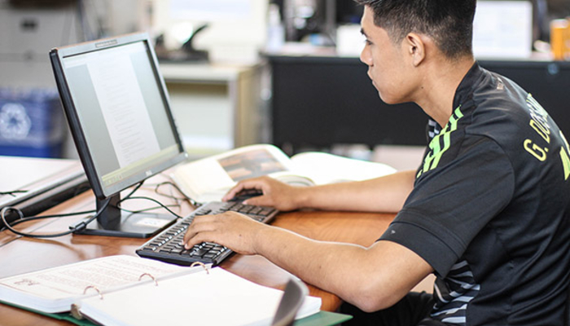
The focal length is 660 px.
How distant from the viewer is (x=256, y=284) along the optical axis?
3.31 feet

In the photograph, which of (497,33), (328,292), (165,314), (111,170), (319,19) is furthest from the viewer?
(319,19)

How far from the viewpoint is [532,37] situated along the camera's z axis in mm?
3760

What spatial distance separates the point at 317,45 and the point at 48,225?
10.6ft

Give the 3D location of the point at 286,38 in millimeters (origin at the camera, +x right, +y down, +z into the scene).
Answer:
(9, -885, 4672)

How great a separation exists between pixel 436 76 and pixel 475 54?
2680mm

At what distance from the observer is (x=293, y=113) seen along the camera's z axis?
3889mm

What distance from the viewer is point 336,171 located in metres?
1.74

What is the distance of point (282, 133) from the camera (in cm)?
392

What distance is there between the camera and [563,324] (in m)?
1.01

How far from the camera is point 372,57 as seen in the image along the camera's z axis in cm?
125

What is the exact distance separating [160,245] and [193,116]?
311 cm

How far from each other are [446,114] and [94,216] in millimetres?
737

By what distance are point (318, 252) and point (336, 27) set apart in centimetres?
364

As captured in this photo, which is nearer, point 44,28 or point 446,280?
point 446,280

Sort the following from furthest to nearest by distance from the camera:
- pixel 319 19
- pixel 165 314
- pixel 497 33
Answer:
pixel 319 19, pixel 497 33, pixel 165 314

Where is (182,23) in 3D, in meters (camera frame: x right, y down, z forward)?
(-0.68, -0.93, 4.36)

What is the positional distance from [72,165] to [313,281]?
104 centimetres

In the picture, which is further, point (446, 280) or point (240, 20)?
point (240, 20)

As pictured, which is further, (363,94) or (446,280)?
(363,94)

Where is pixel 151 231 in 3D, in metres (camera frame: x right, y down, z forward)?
(-0.27, 0.14, 1.31)

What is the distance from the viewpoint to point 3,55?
4.34 metres

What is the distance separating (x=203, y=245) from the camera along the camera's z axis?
3.90 ft
